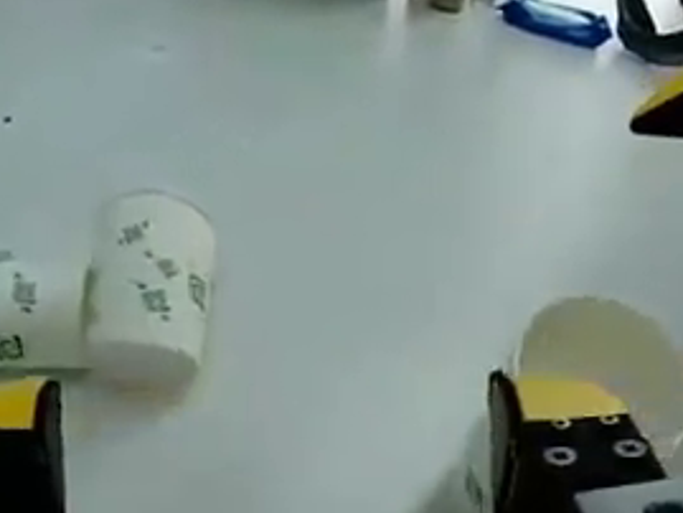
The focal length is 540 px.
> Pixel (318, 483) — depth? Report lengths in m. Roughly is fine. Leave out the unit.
0.24
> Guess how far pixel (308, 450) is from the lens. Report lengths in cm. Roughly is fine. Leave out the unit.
25
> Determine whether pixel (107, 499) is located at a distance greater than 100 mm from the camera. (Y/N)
Y
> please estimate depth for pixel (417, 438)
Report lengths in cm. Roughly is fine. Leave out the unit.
26
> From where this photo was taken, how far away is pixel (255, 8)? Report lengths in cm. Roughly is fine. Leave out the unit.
67
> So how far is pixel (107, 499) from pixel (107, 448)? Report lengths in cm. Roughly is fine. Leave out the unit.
3
